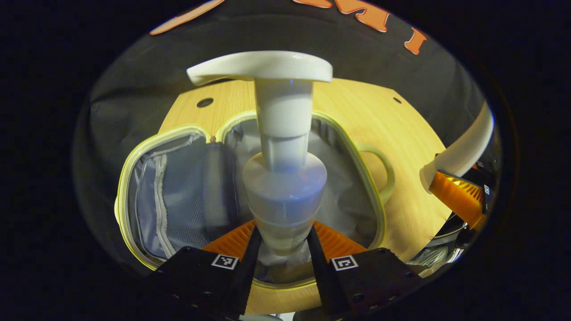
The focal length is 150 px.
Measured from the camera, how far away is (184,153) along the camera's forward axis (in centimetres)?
22.6

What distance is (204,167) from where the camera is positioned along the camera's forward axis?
17.7 centimetres

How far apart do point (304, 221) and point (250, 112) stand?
0.729 ft

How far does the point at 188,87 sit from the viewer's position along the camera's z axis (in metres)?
0.373

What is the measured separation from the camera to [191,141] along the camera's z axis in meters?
0.230

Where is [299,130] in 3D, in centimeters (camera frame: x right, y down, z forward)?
(0.7, -1.6, 6.3)

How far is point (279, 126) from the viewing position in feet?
0.197

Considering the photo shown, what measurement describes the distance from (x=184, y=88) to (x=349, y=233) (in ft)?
2.224

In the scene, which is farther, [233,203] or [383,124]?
[383,124]

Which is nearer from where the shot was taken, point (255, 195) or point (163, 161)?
point (255, 195)

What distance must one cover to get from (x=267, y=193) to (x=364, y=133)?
0.359m

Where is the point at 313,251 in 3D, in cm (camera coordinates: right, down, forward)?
(2.1, 7.5, 8.6)

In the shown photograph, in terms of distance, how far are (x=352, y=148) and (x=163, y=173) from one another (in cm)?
35.4

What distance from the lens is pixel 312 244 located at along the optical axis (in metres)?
0.095

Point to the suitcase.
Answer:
(378, 191)

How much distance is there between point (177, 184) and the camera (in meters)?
0.196

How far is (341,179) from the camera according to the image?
223 millimetres

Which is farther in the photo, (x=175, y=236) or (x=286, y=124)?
(x=175, y=236)

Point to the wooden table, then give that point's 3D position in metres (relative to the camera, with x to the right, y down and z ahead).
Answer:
(357, 112), at (0.230, -0.183, 0.386)
